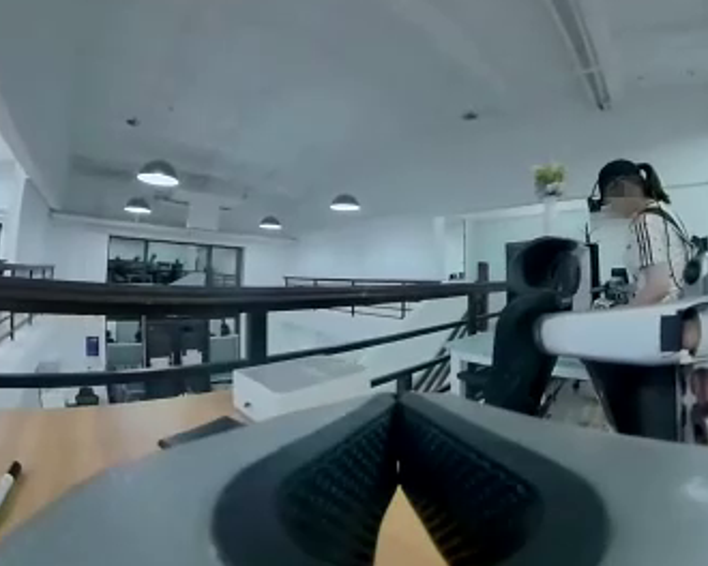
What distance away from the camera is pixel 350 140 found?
17.189ft

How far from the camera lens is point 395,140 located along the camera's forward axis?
17.120ft

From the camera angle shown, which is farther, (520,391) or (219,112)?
(219,112)

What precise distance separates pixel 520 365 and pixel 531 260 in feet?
0.921

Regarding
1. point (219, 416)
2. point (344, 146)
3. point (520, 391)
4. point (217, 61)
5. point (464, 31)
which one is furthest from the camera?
point (344, 146)

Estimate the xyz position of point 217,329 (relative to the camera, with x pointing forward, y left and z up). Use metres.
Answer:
(8.053, 3.446, -1.210)

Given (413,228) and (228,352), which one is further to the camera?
(228,352)

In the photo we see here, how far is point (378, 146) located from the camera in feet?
17.936

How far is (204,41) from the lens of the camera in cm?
280.5

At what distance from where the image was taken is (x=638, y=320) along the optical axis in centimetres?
13.3

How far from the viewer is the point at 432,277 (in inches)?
226.69

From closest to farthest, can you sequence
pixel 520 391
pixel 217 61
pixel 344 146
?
1. pixel 520 391
2. pixel 217 61
3. pixel 344 146

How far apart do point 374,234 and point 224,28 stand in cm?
439.6

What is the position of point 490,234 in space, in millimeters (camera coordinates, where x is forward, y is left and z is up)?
(5592, -2516, 863)

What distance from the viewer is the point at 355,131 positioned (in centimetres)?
493.6

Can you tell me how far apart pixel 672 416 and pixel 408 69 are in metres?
4.220

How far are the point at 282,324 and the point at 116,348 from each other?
3797mm

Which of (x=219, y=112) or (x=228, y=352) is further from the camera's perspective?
(x=228, y=352)

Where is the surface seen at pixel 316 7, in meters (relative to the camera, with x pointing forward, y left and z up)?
(2.442, 0.430, 2.608)

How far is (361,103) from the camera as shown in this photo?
4143 millimetres

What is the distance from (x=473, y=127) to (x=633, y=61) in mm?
2636

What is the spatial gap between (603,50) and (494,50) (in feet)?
4.048

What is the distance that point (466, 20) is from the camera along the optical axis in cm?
248.2
